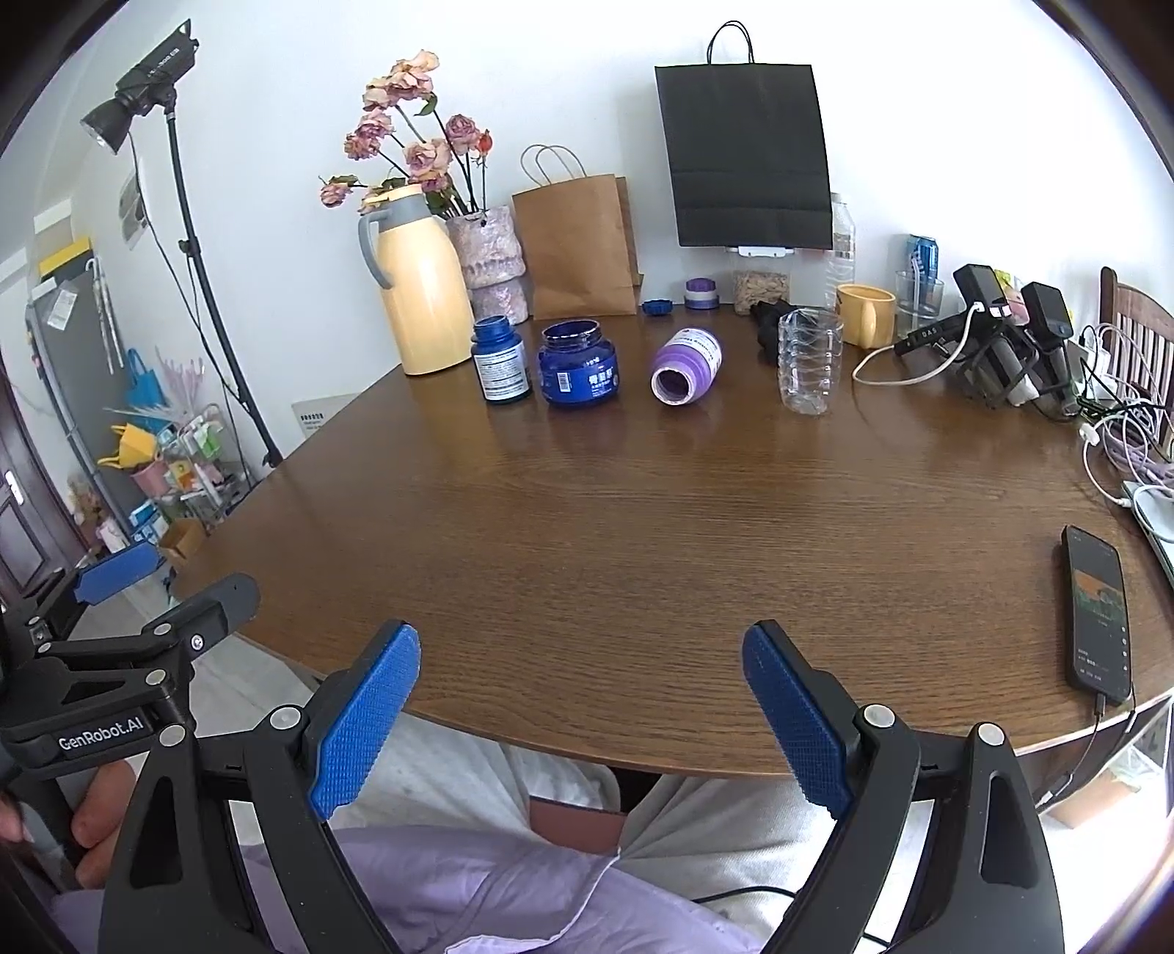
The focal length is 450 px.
### quick one: does the small blue bottle at (499, 349) move right or left to get to the purple bottle at (687, 365)?
right

### Where the blue jar at (577, 359) currently is, that's where the purple bottle at (687, 365) should go; what's the move in the camera's left/right, up/down and forward/back directions?
left by 0.106 meters, up by 0.014 meters and forward by 0.032 meters

### Assess: is the purple bottle at (687, 365) narrow enough for a finger spread of 0.03 meters? True or false?
false

